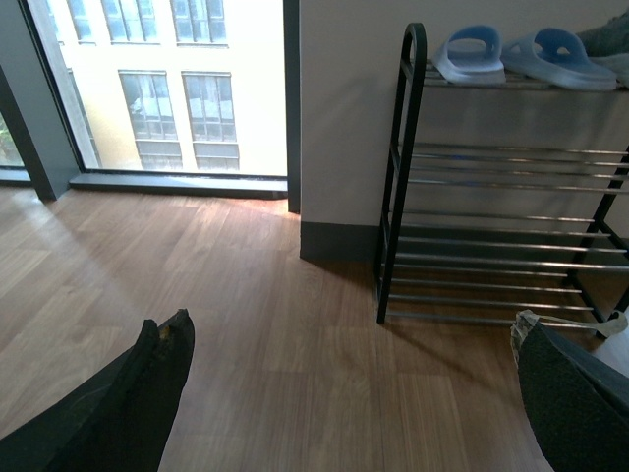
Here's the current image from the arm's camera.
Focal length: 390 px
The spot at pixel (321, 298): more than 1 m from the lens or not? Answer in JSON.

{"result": false}

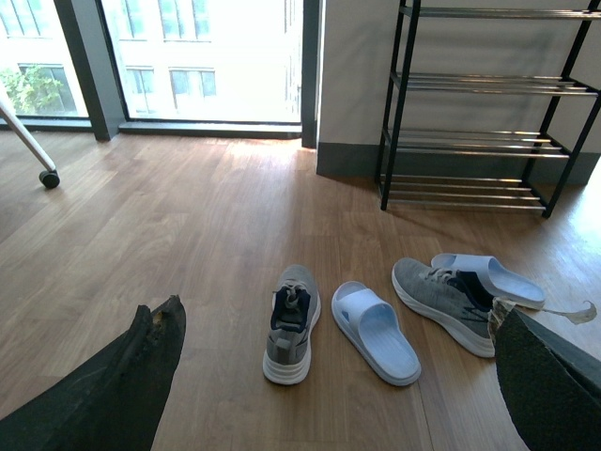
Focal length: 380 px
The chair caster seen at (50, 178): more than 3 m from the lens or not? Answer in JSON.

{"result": false}

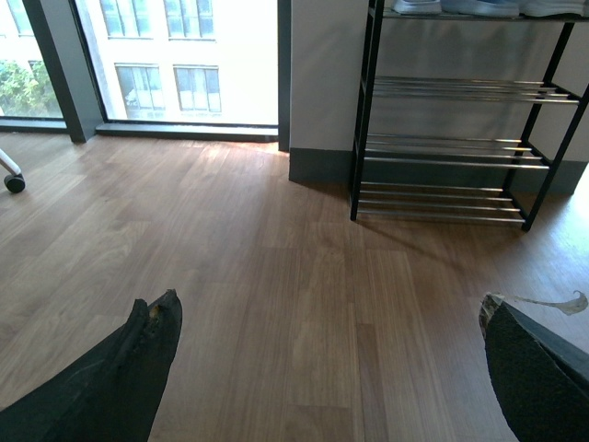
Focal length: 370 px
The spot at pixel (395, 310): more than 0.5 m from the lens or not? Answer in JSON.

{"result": true}

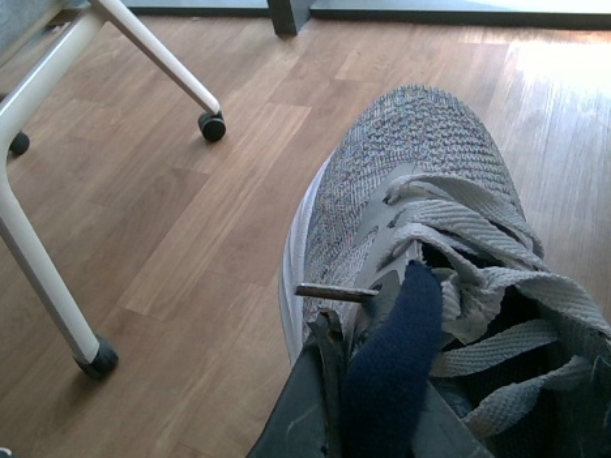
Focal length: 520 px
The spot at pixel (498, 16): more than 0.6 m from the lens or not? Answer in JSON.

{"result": true}

